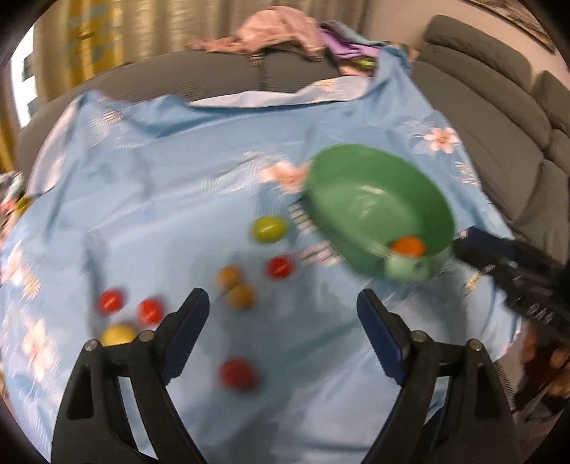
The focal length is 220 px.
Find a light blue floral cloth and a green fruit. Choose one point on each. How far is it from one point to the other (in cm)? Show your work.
Light blue floral cloth: at (159, 189), depth ≈ 27.9 cm
Green fruit: at (268, 229), depth ≈ 25.1 cm
Offset in the image plane ≈ 17.6 cm
Depth offset = 27.9 - 25.1 = 2.8 cm
Straight-line distance = √(offset in the image plane² + depth offset²) = √(17.6² + 2.8²) = 17.8 cm
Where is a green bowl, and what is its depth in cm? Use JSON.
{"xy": [369, 198], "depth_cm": 32.8}
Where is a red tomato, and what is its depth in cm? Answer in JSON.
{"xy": [111, 300], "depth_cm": 17.5}
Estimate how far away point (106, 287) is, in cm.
19.7
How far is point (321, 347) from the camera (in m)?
0.172
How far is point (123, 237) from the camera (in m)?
0.238
